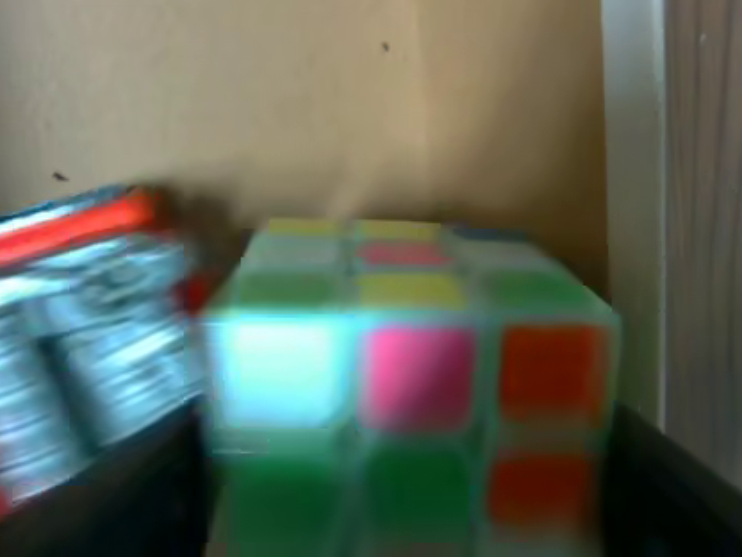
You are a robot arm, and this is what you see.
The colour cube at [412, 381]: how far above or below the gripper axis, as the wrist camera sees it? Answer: Up by 1.9 cm.
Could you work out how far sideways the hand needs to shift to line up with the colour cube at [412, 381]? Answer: Right by 0.1 cm.
